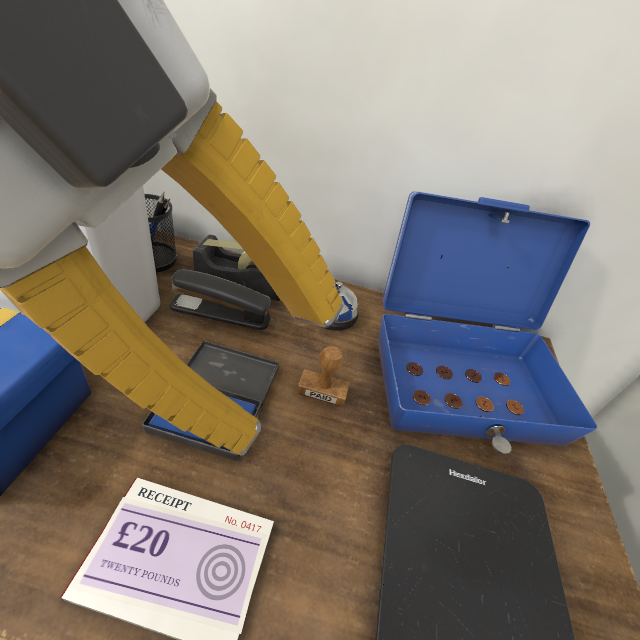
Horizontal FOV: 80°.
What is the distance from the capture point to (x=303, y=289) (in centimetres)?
19.0

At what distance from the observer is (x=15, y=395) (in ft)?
1.057

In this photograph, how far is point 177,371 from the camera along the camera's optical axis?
0.477 feet

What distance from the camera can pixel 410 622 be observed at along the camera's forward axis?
0.309 metres

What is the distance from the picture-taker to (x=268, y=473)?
0.400 meters

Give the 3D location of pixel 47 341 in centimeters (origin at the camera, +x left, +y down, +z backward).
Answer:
(25.8, 2.0, -35.6)

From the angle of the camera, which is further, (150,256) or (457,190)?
(457,190)

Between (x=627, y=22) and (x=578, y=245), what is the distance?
24.8 cm

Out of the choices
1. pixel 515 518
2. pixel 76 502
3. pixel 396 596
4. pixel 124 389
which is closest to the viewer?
pixel 124 389

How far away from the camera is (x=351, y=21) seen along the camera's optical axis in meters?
0.466

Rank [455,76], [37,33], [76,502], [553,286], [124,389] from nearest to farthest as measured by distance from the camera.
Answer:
[37,33] → [124,389] → [76,502] → [455,76] → [553,286]

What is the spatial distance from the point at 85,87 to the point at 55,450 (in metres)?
0.415

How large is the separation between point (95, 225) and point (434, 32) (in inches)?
20.20

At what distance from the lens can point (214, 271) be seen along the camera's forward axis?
601mm

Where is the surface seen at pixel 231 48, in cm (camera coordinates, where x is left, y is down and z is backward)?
(12.1, -37.0, -51.3)

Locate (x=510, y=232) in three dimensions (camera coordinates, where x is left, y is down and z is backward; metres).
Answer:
(-0.269, -0.124, -0.532)

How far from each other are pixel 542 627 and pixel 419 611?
0.356 ft

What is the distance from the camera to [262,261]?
0.187 metres

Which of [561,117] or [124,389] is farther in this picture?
[561,117]

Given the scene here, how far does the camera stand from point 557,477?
17.92 inches

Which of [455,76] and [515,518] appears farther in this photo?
[455,76]

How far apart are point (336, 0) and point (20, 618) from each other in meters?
0.683

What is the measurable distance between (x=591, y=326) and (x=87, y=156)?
77.3 cm
